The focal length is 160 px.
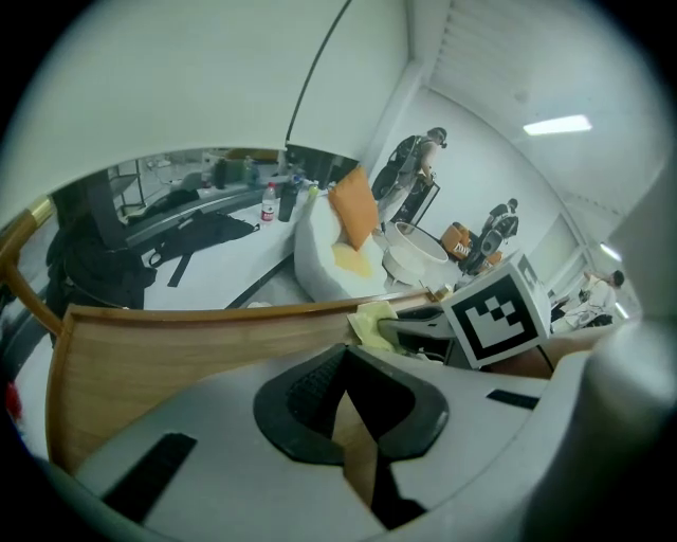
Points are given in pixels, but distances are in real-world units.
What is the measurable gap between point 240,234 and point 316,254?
36.6 cm

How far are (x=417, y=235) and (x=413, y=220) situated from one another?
147.9 centimetres

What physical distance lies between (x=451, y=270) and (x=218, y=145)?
311.1cm

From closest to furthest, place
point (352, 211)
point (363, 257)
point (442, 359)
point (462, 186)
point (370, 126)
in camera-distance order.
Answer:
1. point (442, 359)
2. point (352, 211)
3. point (363, 257)
4. point (370, 126)
5. point (462, 186)

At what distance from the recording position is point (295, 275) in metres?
1.112

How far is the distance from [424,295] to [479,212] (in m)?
3.682

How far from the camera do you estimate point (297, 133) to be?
2.386 ft

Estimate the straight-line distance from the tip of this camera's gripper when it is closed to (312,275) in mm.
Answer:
744

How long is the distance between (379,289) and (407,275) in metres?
0.567

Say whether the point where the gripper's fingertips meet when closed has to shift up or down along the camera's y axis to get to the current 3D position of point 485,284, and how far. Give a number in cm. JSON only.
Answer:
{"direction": "up", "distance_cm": 4.3}

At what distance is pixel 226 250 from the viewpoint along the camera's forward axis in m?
0.583

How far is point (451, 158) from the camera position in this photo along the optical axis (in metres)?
2.274

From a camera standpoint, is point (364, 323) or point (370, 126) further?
point (370, 126)

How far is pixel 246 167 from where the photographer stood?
1010 mm

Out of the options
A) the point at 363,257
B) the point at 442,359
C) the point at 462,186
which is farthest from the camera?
the point at 462,186

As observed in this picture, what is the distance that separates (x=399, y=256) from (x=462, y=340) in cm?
149.4

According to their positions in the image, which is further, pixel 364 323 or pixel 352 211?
pixel 352 211

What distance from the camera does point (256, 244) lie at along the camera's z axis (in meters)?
0.696

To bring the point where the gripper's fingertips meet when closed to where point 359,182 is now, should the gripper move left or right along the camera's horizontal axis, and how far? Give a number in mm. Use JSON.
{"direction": "right", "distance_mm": 110}

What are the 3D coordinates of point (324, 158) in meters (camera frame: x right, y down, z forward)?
(-0.175, -1.114, 1.412)

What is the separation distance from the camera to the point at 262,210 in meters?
0.721

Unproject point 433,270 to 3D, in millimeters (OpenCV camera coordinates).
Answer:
(1338, 20, 2153)

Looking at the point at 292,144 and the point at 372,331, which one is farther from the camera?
the point at 292,144

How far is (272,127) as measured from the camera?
0.561m

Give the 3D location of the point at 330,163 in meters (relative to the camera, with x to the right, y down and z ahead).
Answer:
(-0.111, -1.058, 1.428)

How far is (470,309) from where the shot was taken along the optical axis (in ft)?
0.326

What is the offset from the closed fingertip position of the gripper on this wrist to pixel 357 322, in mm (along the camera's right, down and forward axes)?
(13, 21, 106)
